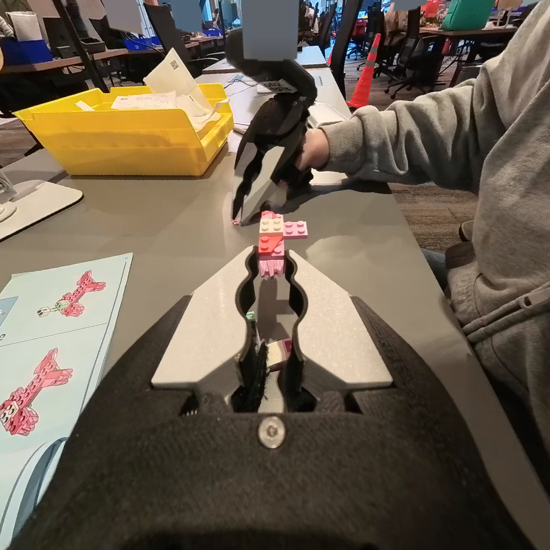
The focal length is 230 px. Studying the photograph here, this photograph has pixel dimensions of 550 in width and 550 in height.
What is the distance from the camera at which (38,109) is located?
0.382m

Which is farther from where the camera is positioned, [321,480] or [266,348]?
[266,348]

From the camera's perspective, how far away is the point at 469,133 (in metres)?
0.281

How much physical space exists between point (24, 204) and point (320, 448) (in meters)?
0.527

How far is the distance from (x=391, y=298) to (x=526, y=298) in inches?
3.46

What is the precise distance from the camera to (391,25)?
353.2cm

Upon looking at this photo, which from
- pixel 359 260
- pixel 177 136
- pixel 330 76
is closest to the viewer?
pixel 359 260

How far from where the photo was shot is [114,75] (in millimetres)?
2982

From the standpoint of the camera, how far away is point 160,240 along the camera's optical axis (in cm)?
29.0

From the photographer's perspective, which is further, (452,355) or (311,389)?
(452,355)

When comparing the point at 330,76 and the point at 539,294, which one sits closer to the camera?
the point at 539,294

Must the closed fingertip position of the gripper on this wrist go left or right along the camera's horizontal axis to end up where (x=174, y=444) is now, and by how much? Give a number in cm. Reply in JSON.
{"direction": "left", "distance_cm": 2.1}

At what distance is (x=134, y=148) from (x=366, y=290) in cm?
42.2

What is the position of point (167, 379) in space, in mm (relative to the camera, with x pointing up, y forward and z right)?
(-29, 64, -30)

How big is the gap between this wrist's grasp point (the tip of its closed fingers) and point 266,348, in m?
0.077

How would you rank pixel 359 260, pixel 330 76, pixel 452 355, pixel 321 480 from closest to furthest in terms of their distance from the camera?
pixel 321 480, pixel 452 355, pixel 359 260, pixel 330 76

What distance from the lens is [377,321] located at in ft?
0.275

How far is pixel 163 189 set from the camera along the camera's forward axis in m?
0.382

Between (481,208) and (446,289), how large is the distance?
0.093 meters

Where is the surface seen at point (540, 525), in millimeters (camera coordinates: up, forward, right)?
(-126, 116, 134)

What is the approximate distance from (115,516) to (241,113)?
2.891 feet

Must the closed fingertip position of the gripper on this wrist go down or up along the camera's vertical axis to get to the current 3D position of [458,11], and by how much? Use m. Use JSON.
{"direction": "up", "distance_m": 3.098}

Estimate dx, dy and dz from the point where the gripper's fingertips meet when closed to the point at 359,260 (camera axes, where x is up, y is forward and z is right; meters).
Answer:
(0.001, 0.100, 0.092)

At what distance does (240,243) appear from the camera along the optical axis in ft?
0.918

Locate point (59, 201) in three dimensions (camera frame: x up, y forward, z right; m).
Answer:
(0.116, 0.363, -0.340)

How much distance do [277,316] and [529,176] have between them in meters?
0.210

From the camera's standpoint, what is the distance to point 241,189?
0.992ft
